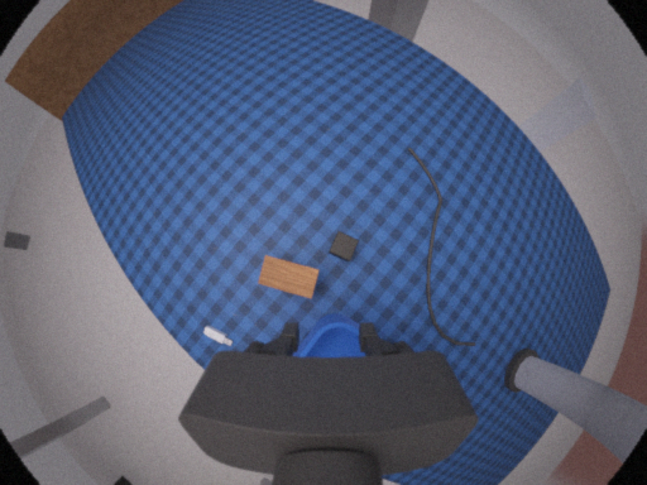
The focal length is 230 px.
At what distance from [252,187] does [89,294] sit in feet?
5.917

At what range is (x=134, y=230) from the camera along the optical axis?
30.8 cm

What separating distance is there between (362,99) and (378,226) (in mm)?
225

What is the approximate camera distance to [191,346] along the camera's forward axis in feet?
0.951

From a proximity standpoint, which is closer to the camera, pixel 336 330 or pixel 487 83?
pixel 336 330

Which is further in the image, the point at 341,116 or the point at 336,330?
the point at 341,116

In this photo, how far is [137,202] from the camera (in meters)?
0.314

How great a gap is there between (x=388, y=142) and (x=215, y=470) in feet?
6.598

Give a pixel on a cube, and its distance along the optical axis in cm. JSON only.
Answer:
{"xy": [343, 246], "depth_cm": 28.3}

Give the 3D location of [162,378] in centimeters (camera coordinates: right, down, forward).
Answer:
(-97.4, 82.1, 99.2)

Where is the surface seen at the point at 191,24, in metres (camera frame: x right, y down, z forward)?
(-0.384, -0.634, 0.378)

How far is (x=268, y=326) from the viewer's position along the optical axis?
297mm

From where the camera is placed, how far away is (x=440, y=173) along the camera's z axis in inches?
12.91

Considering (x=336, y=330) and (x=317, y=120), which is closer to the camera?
(x=336, y=330)

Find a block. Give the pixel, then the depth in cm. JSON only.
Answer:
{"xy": [288, 277], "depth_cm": 26.5}

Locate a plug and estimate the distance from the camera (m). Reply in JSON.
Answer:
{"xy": [217, 335], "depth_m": 0.282}

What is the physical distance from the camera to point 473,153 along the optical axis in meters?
0.335

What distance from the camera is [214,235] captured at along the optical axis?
0.310 metres

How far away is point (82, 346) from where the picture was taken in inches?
38.37

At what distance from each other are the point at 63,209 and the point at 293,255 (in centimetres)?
241.5
